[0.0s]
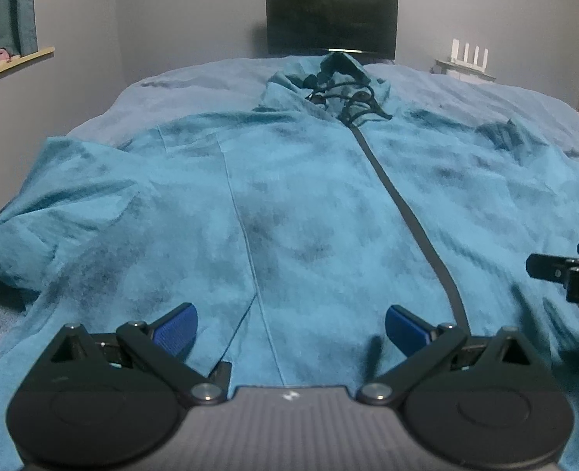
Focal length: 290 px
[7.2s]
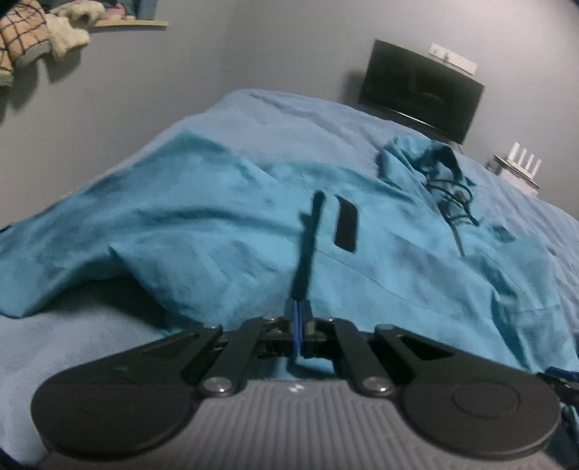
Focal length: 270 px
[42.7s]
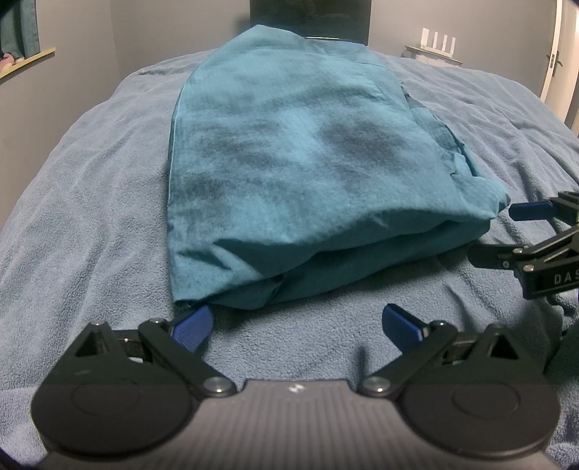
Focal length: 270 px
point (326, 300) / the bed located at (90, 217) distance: 27 centimetres
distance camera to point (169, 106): 48 centimetres
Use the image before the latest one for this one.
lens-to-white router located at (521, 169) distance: 159 centimetres
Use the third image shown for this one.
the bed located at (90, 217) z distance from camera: 25 centimetres
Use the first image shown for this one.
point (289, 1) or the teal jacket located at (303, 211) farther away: Point (289, 1)
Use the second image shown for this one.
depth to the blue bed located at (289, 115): 71 centimetres
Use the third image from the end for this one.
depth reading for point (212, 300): 19 centimetres
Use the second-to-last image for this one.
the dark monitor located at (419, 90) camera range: 150 centimetres
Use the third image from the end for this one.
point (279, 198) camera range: 29 centimetres
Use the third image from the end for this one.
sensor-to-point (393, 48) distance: 154 centimetres
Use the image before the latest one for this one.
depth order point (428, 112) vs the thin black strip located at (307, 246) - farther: Point (428, 112)
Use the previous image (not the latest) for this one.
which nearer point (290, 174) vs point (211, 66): Point (290, 174)
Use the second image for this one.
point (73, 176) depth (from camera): 107 centimetres
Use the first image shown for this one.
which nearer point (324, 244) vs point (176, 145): Point (324, 244)
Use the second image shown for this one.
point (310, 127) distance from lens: 66 centimetres
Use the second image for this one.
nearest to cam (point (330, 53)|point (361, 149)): Point (361, 149)
